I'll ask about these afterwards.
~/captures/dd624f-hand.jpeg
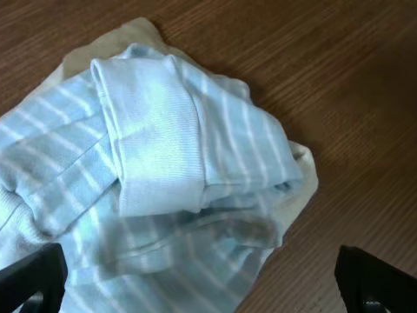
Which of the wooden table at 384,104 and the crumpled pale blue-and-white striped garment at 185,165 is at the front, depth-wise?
The crumpled pale blue-and-white striped garment.
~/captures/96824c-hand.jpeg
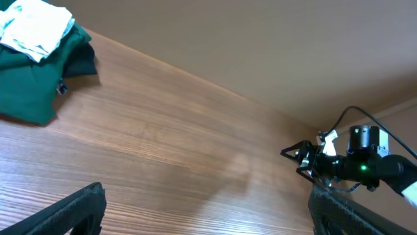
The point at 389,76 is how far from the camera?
Approximately 76 cm.
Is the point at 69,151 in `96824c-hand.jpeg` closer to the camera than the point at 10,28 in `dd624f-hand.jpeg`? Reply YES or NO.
NO.
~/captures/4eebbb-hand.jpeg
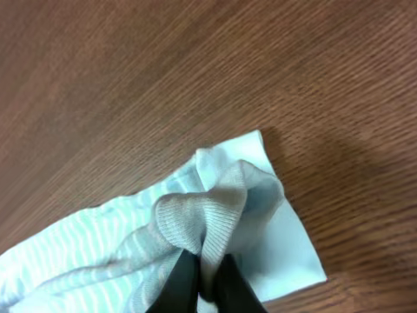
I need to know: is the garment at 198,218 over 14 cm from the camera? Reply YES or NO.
NO.
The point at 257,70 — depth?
Approximately 14 cm.
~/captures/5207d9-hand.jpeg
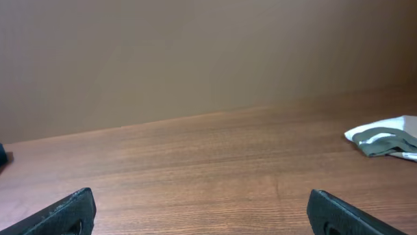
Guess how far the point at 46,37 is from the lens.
Approximately 55 cm.
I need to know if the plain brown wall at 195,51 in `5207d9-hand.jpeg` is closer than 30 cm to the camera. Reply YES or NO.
NO.
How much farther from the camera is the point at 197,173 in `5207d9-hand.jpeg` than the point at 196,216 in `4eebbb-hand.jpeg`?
31 cm.
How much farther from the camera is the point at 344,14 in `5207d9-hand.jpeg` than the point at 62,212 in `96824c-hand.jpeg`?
42 cm.
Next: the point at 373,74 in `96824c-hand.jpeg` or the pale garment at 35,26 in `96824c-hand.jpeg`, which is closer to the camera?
The pale garment at 35,26 in `96824c-hand.jpeg`.
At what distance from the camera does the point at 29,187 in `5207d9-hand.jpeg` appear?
Approximately 46 cm.
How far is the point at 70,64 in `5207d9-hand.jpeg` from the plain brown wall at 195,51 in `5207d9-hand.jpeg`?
Approximately 33 cm.
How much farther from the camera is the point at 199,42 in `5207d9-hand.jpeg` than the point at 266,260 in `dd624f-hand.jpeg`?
39 cm.
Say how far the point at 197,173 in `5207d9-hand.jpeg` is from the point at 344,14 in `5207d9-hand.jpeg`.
Approximately 47 cm.
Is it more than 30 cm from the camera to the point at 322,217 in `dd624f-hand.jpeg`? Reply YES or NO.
NO.
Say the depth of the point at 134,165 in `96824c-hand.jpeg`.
Approximately 51 cm.
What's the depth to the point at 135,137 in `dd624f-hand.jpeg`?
Approximately 12 cm.
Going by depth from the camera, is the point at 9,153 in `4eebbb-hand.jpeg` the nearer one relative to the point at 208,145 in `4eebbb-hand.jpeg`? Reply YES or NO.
NO.
